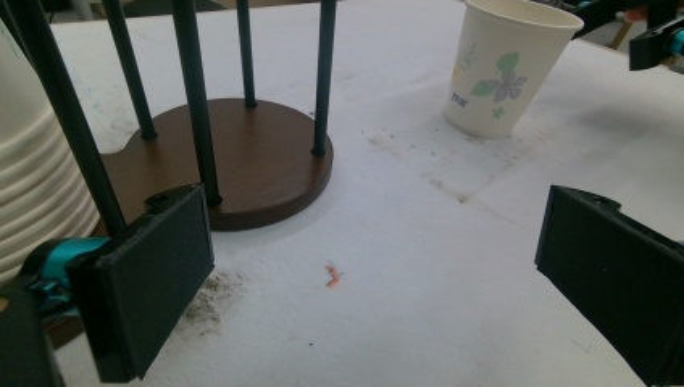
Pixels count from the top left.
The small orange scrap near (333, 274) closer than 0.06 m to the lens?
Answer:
no
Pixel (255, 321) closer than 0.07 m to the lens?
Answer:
no
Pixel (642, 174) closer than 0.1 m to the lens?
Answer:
no
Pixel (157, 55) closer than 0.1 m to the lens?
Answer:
no
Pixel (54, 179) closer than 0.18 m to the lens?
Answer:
yes
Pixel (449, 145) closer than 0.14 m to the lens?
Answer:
no
